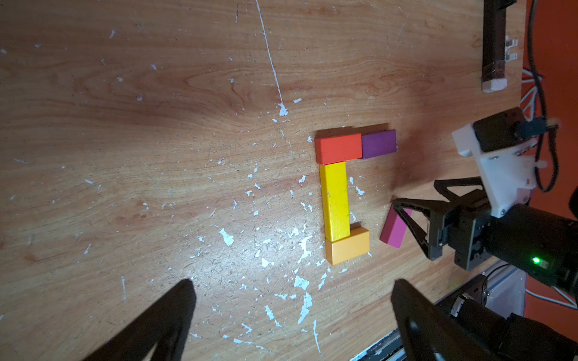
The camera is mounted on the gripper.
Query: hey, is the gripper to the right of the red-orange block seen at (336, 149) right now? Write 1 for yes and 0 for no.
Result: 0
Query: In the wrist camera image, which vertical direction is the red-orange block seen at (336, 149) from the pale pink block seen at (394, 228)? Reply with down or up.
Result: up
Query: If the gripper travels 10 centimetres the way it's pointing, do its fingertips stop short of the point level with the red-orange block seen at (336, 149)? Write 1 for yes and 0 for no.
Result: 1
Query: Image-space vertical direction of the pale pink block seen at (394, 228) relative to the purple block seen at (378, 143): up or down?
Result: down
